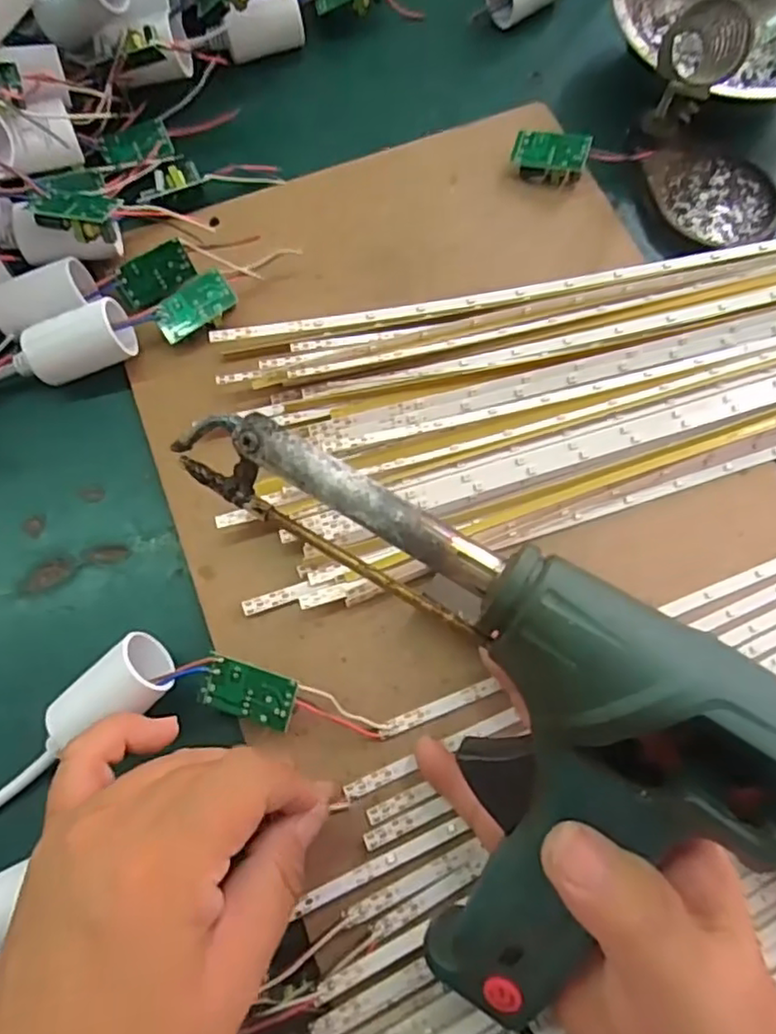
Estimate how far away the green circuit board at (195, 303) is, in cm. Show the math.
Edges: (159, 329), (229, 284)
Actual span ~ 4.1 cm
Span in the image = sqrt((229 - 159)**2 + (329 - 284)**2) = 83 px
Focal length ~ 650 px
Depth = focal length * actual span / span in the image = 650 * 4.1 / 83 = 32.1 cm
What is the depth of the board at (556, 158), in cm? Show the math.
Edges: (510, 158), (589, 158)
Actual span ~ 4.2 cm
Span in the image = 589 - 510 = 79 px
Depth = focal length * actual span / span in the image = 650 * 4.2 / 79 = 34.6 cm
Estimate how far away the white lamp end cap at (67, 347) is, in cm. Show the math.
Edges: (11, 366), (126, 320)
Actual span ~ 5.8 cm
Span in the image = sqrt((126 - 11)**2 + (366 - 320)**2) = 124 px
Depth = focal length * actual span / span in the image = 650 * 5.8 / 124 = 30.4 cm
